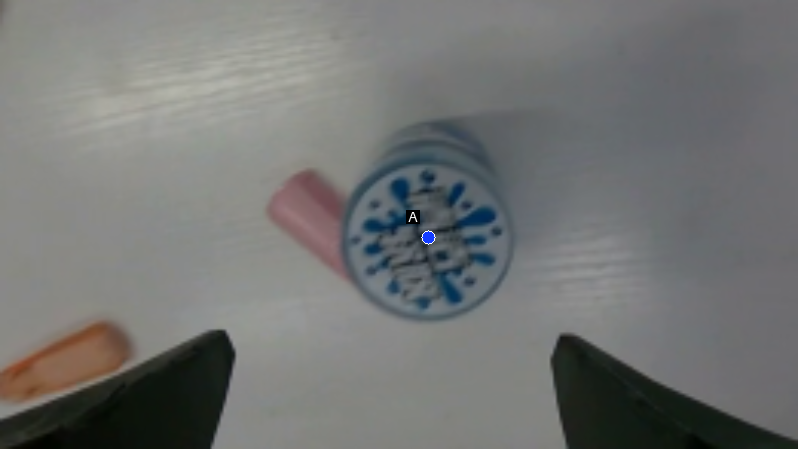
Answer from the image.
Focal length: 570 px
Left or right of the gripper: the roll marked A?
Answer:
right
